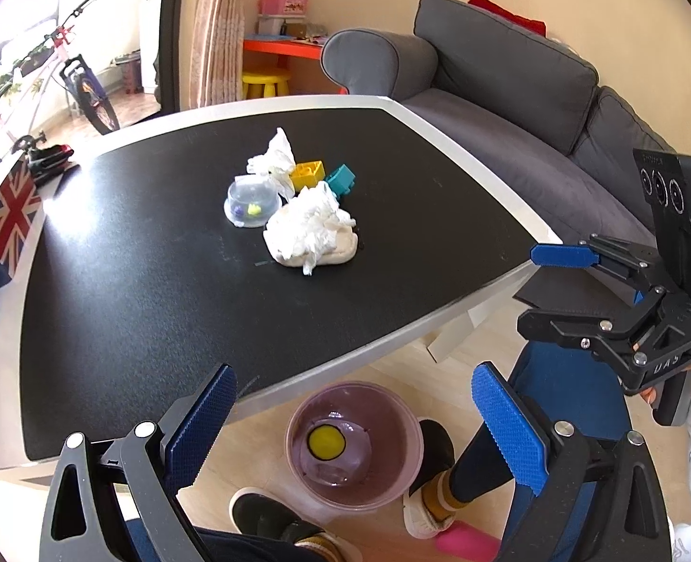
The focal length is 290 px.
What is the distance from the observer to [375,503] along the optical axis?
0.329m

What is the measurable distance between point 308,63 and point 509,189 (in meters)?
1.532

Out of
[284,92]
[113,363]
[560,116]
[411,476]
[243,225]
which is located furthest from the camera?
[284,92]

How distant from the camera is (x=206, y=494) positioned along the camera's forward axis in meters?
0.435

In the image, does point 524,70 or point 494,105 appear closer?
point 524,70

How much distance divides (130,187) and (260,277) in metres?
0.239

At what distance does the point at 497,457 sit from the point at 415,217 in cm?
32.1

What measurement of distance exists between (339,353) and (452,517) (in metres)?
0.494

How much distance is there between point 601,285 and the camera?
65.8cm

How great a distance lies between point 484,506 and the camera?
485mm

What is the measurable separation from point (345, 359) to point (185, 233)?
195 mm

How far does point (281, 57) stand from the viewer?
4.522 feet

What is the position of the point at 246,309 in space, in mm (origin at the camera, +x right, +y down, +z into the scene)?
(-77, 22, 219)

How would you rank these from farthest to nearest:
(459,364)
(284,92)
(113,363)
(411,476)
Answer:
(284,92) > (459,364) > (411,476) > (113,363)

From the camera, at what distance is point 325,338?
0.711ft

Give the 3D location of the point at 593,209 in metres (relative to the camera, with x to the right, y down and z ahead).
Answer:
(0.696, -0.207, 0.584)

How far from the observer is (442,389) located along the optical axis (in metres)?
0.677

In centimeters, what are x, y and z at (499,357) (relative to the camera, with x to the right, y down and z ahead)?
(45.9, 22.7, 76.4)

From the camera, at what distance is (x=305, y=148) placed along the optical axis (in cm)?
38.6

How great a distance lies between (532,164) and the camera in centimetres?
62.2

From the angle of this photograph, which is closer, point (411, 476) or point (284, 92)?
point (411, 476)

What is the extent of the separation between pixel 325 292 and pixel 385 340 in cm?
6.3

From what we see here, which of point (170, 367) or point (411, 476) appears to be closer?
point (170, 367)
